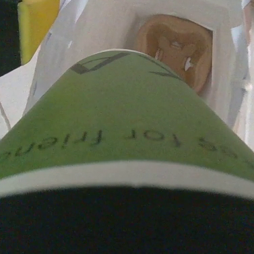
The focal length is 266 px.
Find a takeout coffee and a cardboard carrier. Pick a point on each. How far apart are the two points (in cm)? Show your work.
Takeout coffee: pixel (110, 133), depth ≈ 6.1 cm
Cardboard carrier: pixel (175, 52), depth ≈ 36.2 cm
Offset in the image plane ≈ 9.8 cm
Depth offset = 36.2 − 6.1 = 30.1 cm
Straight-line distance = √(offset in the image plane² + depth offset²) = √(9.8² + 30.1²) = 31.7 cm
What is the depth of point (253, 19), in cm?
37.4
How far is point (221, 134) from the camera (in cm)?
6.9
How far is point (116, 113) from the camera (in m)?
0.069
